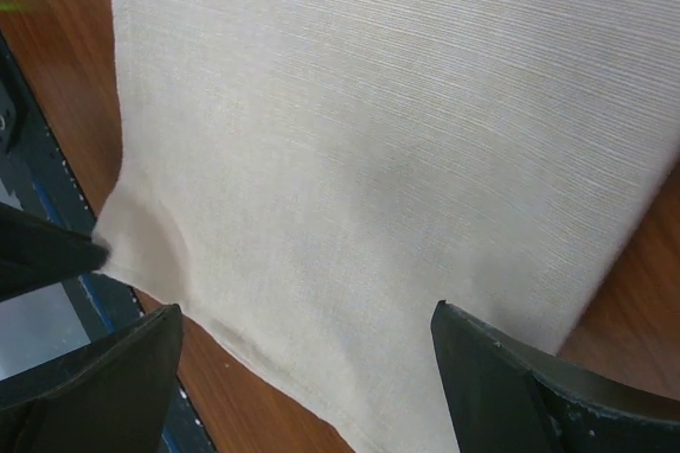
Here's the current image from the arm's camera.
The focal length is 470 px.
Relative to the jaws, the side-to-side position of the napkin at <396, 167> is 3 cm to the right.
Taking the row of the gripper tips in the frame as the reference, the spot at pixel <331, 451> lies below it.
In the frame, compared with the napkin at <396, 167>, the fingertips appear lower.
